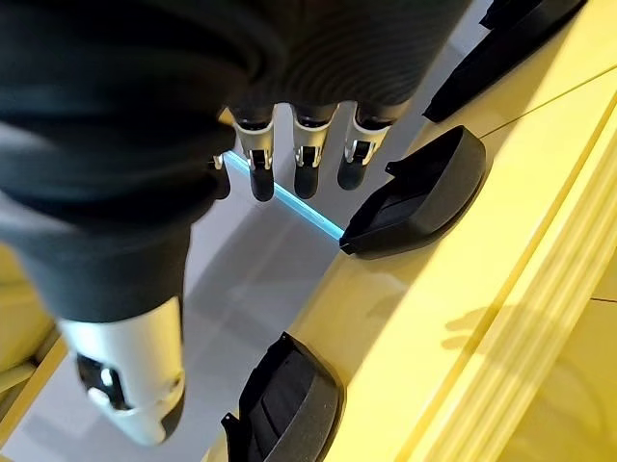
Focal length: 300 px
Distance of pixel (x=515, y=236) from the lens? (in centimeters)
About 20.0 cm.

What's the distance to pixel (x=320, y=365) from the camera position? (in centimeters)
It's about 28.4 cm away.

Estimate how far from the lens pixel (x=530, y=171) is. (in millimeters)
The depth is 231 mm.

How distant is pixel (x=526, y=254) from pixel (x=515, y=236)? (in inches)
~0.8 in

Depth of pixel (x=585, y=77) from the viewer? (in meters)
0.243 m.

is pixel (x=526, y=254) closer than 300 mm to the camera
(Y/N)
Y

